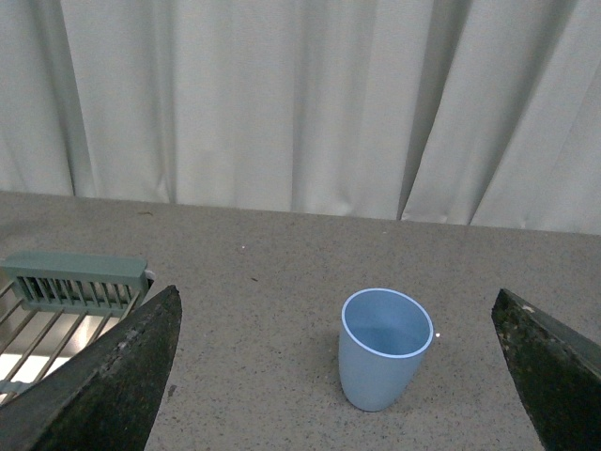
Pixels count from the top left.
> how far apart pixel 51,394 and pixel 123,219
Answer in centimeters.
around 60.6 centimeters
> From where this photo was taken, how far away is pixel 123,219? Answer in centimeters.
around 61.3 centimeters
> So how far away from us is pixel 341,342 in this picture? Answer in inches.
around 13.1 inches
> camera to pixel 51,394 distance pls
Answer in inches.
around 2.5 inches
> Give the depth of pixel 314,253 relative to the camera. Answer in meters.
around 0.568 meters
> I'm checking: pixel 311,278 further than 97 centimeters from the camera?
no
